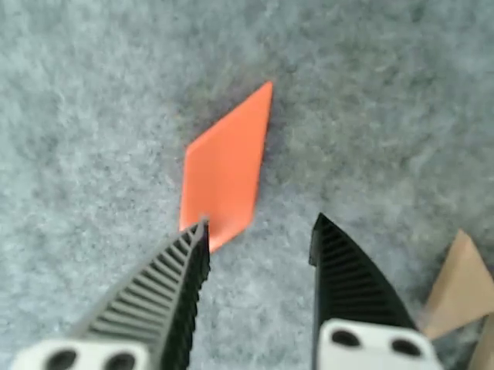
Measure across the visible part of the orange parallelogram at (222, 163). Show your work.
Physical span ~ 2.5 cm
Edge pixels: (185, 158), (259, 169)
Span in pixels = sqrt((259 - 185)**2 + (169 - 158)**2) = 75 px
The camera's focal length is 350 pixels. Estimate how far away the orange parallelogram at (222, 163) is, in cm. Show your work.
Depth = focal length * physical span / span in pixels = 350 * 2.5 / 75 = 11.7 cm
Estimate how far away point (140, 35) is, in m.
0.108
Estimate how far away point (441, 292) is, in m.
0.136
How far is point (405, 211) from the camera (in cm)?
12.5
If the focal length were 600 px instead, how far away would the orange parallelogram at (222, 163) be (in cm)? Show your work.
Depth = focal length * physical span / span in pixels = 600 * 2.5 / 75 = 20.0 cm
